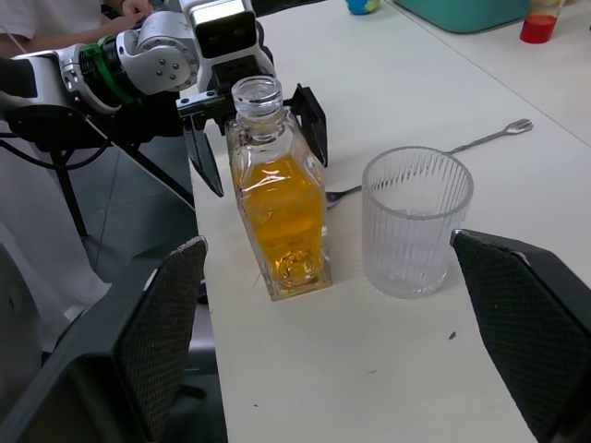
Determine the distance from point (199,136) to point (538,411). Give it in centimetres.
Close to 26.8 cm.
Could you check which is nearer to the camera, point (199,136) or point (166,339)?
It's point (166,339).
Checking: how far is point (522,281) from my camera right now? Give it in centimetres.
The depth is 7.3 cm.
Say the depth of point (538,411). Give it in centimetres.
7.0 cm.
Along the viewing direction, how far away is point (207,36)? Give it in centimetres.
Looks like 25.1 cm.
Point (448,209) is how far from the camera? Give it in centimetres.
Roughly 24.5 cm.
